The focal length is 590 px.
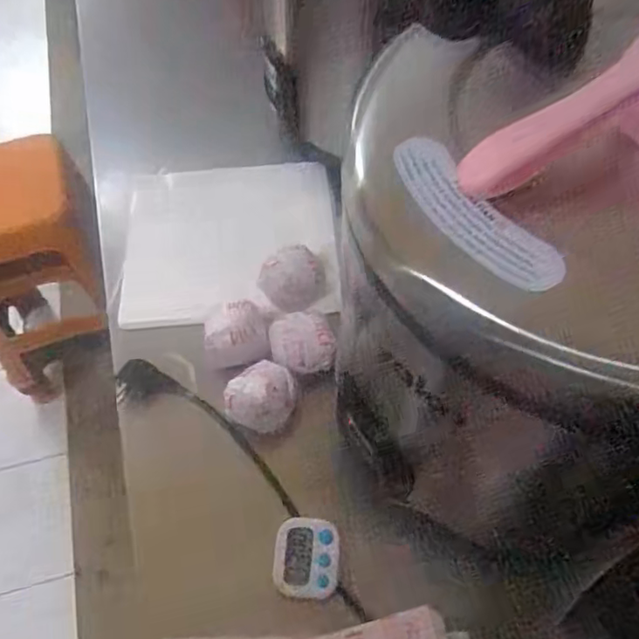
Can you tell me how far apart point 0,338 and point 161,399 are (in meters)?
0.94

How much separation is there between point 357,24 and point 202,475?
0.59m

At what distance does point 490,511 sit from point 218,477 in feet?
1.16

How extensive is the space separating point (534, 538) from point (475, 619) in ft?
0.29

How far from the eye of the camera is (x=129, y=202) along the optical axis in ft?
2.87

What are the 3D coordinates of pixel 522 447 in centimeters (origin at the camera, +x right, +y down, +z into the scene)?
(18.3, 11.5, 53.2)

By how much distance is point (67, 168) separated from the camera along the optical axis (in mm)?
1236

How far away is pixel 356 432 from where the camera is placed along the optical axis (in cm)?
57.5

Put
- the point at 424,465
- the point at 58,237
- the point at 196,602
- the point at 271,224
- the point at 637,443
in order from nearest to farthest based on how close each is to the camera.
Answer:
the point at 637,443, the point at 424,465, the point at 196,602, the point at 271,224, the point at 58,237

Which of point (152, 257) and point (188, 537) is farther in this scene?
point (152, 257)

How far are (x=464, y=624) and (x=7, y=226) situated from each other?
1.20 meters

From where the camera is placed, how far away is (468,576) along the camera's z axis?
1.762ft

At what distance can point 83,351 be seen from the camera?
147.7cm

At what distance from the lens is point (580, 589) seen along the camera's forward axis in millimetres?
501

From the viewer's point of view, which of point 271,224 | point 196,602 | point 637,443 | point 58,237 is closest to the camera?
point 637,443

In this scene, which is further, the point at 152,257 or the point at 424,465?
the point at 152,257

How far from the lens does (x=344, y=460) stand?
58.0cm

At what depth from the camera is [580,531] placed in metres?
0.51

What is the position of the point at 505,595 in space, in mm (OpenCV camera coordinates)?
(164, 244, 522)

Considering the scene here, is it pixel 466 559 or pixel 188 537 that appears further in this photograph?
pixel 188 537

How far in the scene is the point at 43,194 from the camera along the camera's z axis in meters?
1.27

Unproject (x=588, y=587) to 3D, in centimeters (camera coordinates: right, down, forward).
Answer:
(22.7, 22.6, 49.9)

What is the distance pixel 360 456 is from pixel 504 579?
16.7cm
